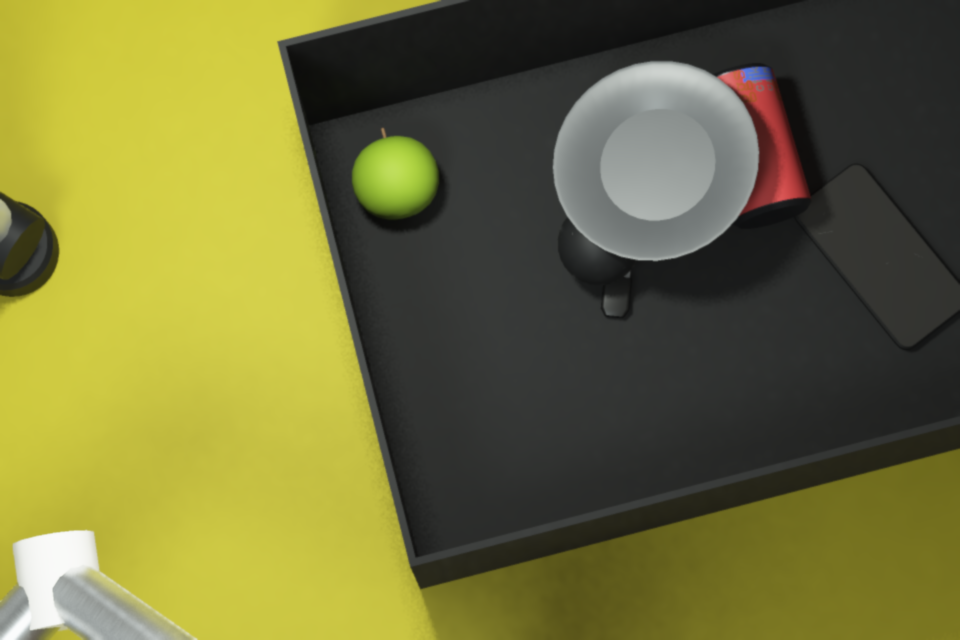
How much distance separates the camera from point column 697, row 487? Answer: roughly 5.4 feet
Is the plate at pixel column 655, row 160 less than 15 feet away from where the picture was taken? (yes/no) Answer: yes
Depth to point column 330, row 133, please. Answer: roughly 6.3 feet
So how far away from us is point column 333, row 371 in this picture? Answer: roughly 6.1 feet
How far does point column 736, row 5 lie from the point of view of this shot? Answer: roughly 6.2 feet
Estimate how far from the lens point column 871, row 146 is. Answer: roughly 6.2 feet
